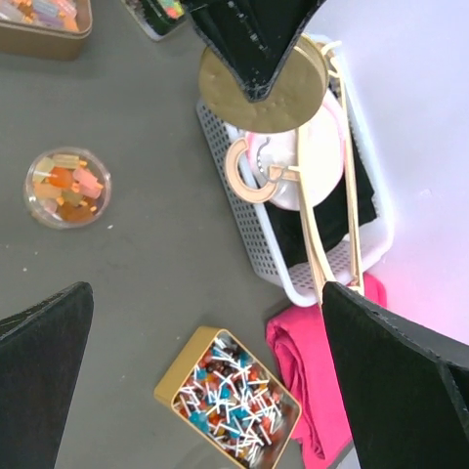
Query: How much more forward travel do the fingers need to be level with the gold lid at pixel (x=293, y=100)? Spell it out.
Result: One hundred forty-three millimetres.
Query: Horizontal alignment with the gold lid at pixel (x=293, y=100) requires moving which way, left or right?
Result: Right.
